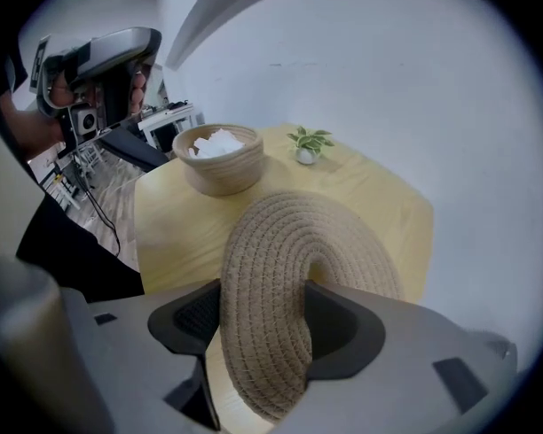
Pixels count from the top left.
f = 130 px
pixel 310,120 or the box located at 221,158 nearer to camera
Of the box located at 221,158 and pixel 310,120, the one nearer the lens is the box located at 221,158.
pixel 254,126 or pixel 281,183 nearer to camera
Of pixel 281,183 and pixel 254,126, the one nearer the lens is pixel 281,183.
pixel 180,112 or pixel 210,224 nearer to camera
Of pixel 210,224 and pixel 180,112, the one nearer the lens is pixel 210,224.
pixel 183,136 or pixel 207,113 nearer to camera
Of pixel 207,113 and pixel 183,136, the one nearer the lens is pixel 183,136.
dist pixel 180,112 to the box located at 221,158?
The straight-line distance between pixel 180,112 and the box located at 221,158 is 1377 mm.
